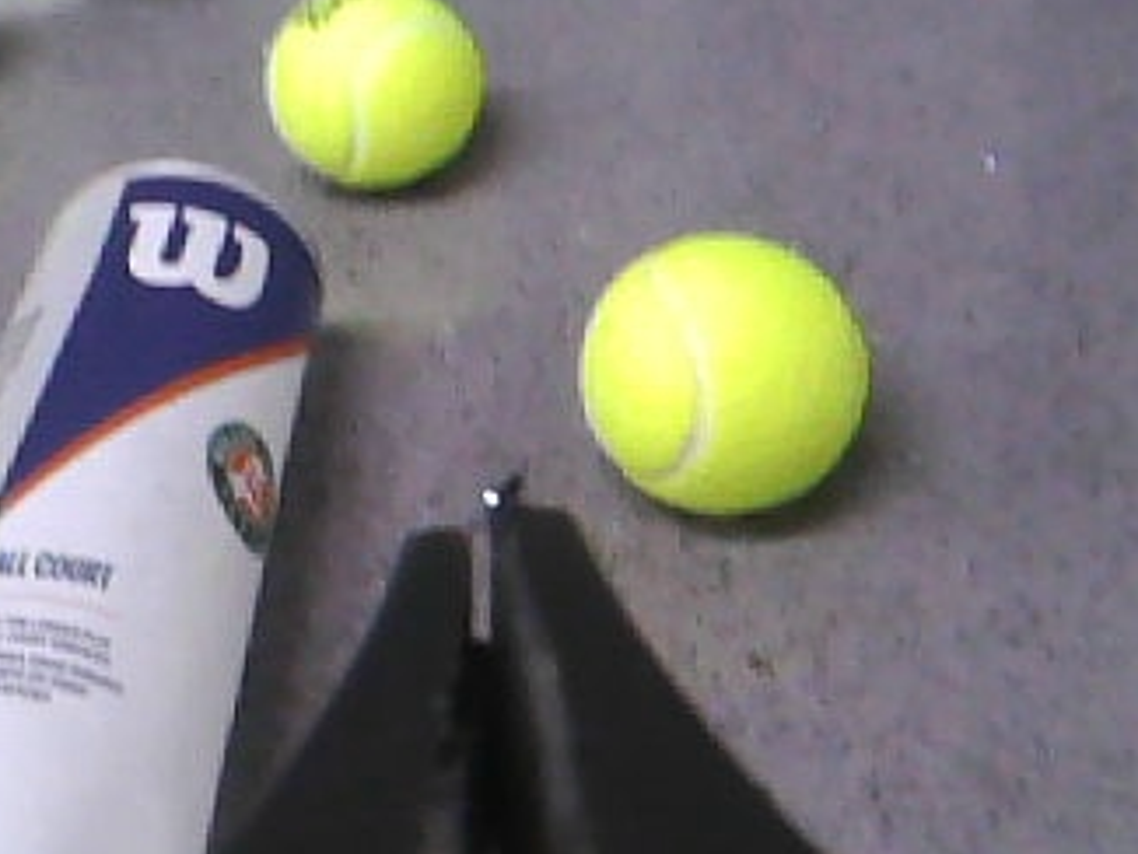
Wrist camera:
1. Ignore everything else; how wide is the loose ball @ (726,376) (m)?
Approximately 0.067 m.
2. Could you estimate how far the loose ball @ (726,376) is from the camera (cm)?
Approximately 38.1 cm.
